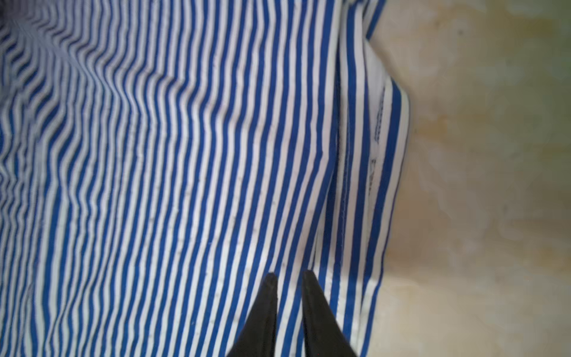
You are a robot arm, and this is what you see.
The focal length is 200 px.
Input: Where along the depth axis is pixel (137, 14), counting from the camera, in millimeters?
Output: approx. 142 mm
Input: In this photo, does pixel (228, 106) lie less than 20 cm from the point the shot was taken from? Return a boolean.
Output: true
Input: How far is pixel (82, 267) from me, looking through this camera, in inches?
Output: approx. 6.2 in
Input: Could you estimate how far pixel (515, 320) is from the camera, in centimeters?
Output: approx. 10.5 cm
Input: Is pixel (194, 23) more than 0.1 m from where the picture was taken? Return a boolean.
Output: true
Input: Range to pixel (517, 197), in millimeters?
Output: approx. 104 mm
